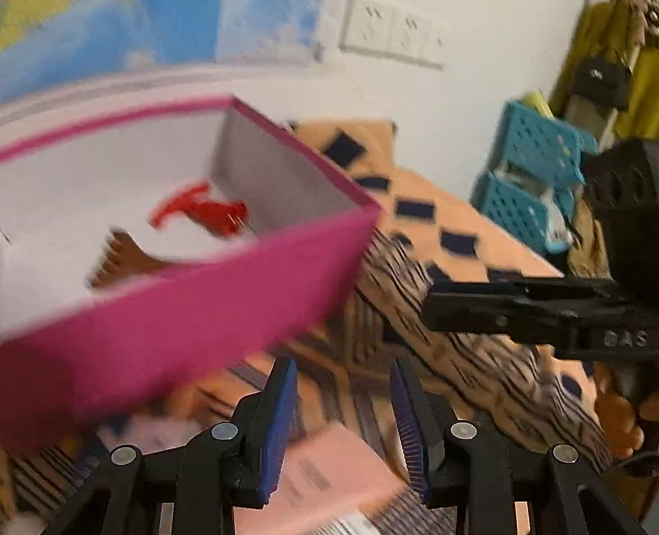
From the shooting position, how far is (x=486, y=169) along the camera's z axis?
2.916 ft

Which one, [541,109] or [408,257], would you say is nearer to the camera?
[408,257]

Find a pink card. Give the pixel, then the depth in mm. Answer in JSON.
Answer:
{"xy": [326, 494], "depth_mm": 153}

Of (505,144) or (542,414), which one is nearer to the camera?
(542,414)

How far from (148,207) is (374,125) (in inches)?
14.25

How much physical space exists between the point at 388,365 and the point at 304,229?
128 mm

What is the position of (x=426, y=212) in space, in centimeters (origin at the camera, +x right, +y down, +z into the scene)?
(12.9, -7.3, 44.5)

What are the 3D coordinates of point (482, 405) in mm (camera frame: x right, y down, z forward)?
(117, 105, 231)

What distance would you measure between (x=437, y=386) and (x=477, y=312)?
12.1 centimetres

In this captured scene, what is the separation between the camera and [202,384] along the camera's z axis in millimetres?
212

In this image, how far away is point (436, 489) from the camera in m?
0.062

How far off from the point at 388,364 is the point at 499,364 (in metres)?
0.102

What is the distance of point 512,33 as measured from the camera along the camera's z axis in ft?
1.911

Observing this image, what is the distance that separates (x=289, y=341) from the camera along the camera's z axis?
255mm

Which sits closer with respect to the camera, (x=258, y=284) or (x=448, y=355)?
(x=258, y=284)

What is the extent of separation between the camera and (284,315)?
0.747 feet

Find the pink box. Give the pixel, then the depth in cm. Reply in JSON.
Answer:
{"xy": [135, 299], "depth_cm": 13.4}

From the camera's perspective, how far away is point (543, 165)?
0.738 meters

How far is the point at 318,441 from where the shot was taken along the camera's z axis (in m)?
0.187
